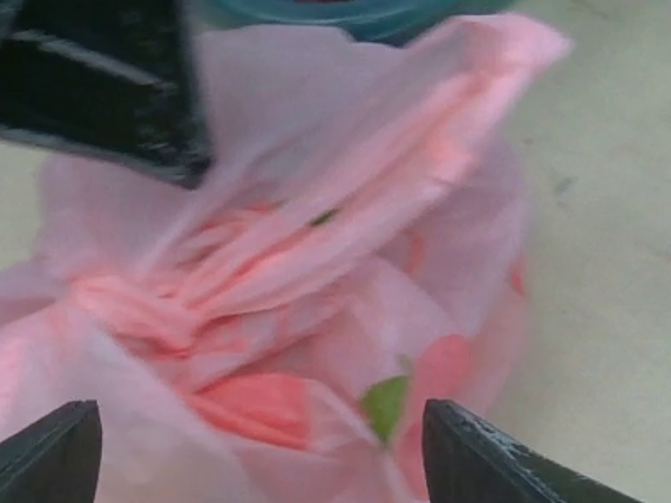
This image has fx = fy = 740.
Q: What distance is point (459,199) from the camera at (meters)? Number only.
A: 0.253
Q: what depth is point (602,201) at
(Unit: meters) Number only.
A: 0.353
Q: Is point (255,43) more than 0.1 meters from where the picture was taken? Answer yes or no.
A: yes
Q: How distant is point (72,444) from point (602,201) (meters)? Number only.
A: 0.291
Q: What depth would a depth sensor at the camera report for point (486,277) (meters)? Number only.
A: 0.248
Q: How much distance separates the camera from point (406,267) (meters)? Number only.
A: 0.240
